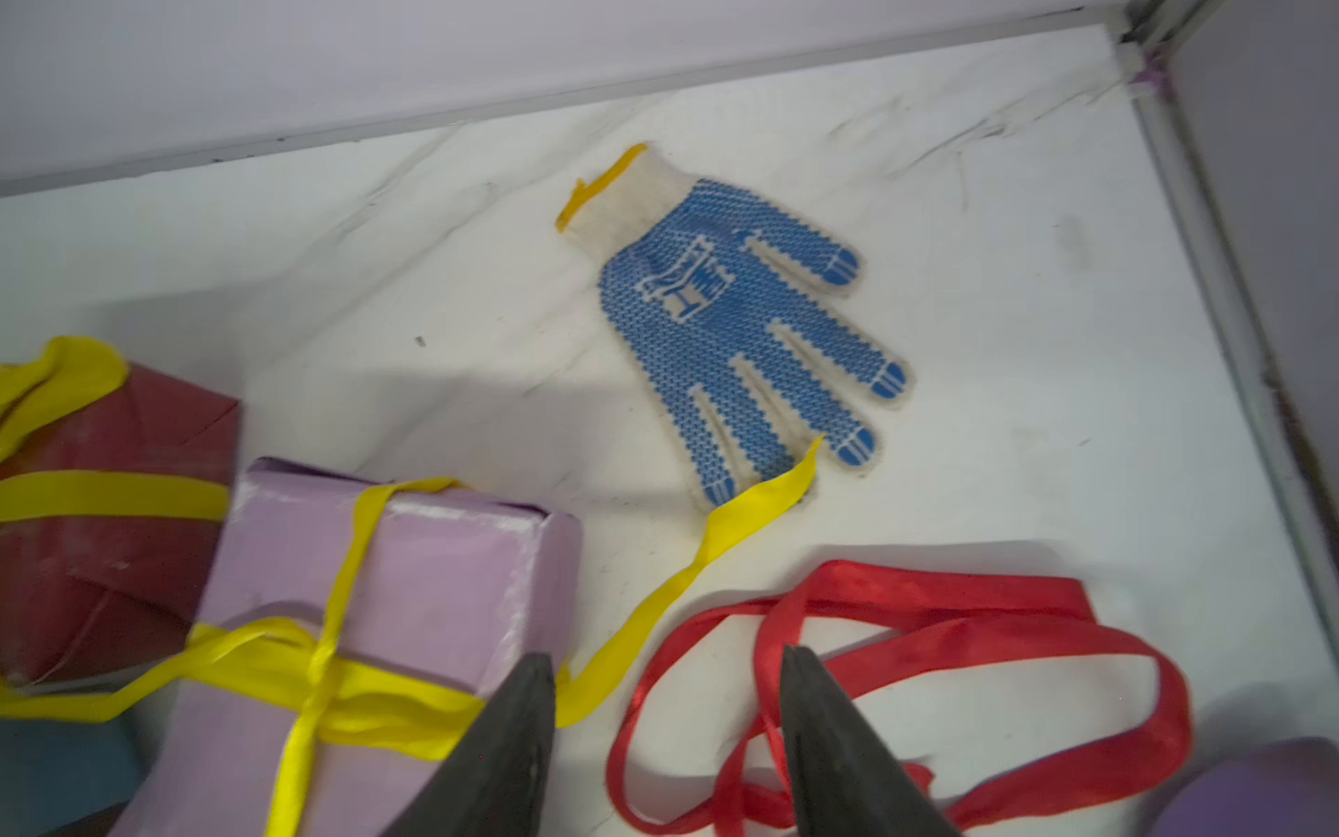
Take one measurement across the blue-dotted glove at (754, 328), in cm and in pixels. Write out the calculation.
Physical size: about 18.7 cm
Endpoints: (660, 155), (814, 439)
Size in pixels = sqrt((814 - 660)^2 + (439 - 155)^2) = 323 px
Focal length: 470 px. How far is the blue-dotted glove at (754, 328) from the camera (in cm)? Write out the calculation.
Distance from the camera = focal length * physical size / size in pixels = 470 * 18.7 / 323 = 27.2 cm
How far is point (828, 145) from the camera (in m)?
0.29
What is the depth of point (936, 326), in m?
0.26
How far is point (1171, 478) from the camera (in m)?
0.23
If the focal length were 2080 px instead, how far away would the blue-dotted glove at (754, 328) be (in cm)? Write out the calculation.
Distance from the camera = focal length * physical size / size in pixels = 2080 * 18.7 / 323 = 120.4 cm
